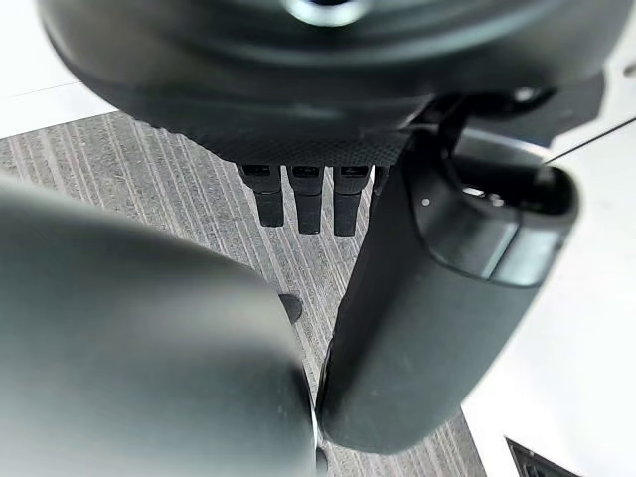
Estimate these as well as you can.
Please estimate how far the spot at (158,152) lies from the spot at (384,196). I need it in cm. 69.1
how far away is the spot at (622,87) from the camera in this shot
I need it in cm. 23.8
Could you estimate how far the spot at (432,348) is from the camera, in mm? 62
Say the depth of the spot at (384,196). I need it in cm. 6.1
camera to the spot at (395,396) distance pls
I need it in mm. 70
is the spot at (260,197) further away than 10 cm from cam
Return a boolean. true
